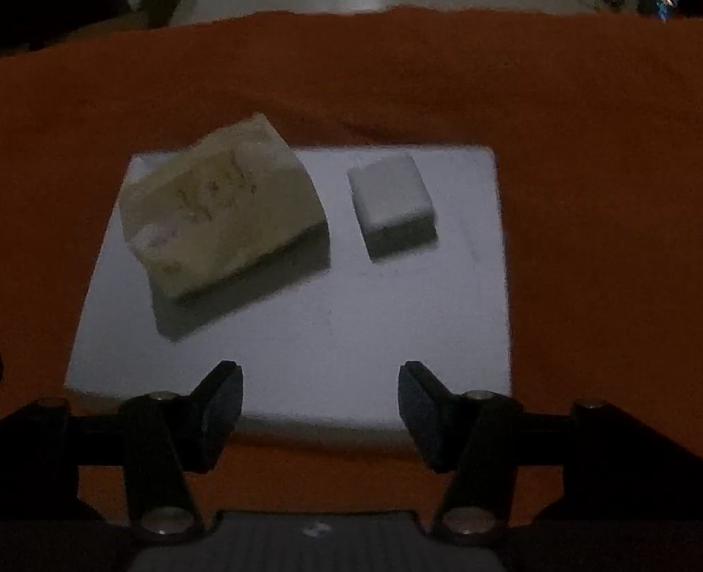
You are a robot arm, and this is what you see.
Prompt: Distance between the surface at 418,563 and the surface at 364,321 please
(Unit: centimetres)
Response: roughly 34.1 centimeters

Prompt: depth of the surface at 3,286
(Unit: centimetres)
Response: roughly 49.1 centimeters

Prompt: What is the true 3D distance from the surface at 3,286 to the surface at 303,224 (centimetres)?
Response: roughly 37.9 centimeters

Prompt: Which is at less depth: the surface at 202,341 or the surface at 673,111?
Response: the surface at 202,341

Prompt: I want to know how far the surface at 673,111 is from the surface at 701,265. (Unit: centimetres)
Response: roughly 19.4 centimeters

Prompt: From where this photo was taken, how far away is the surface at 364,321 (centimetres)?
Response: roughly 39.2 centimeters

